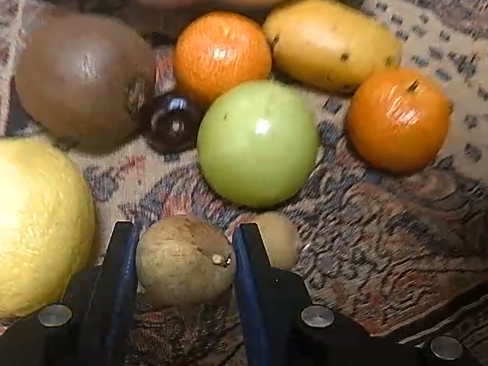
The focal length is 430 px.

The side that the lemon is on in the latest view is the left.
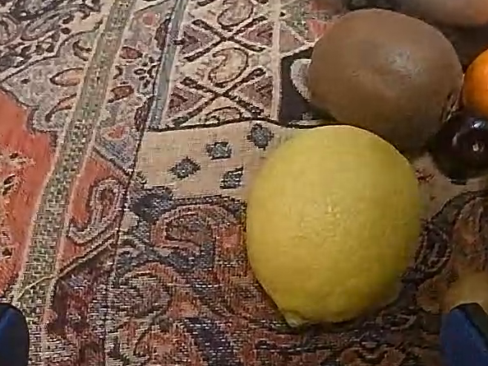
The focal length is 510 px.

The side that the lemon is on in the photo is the right.
